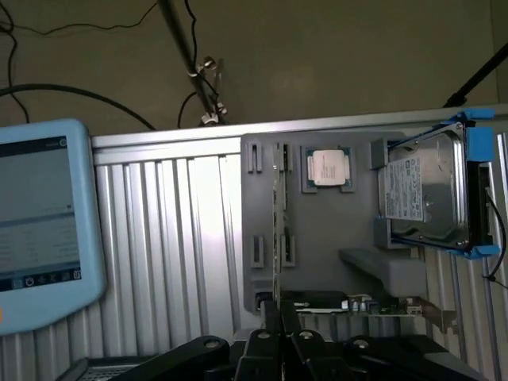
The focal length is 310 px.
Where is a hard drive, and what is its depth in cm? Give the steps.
Position in the image: (421, 191)
Edges: (421, 135), (426, 243)
Size in the image = √((426 - 421)² + (243 - 135)²) = 108 px
Actual size ≈ 10.2 cm
Distance from the camera = focal length · actual size / size in the image = 310 · 10.2 / 108 = 29.3 cm
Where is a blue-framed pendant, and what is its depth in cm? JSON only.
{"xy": [39, 223], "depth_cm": 34.8}
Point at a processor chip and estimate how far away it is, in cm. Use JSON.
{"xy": [329, 169], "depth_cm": 37.1}
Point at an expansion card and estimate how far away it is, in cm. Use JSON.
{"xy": [341, 302], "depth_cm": 30.6}
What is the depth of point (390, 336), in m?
0.382
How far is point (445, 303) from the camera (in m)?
0.390
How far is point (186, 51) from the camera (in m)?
0.484
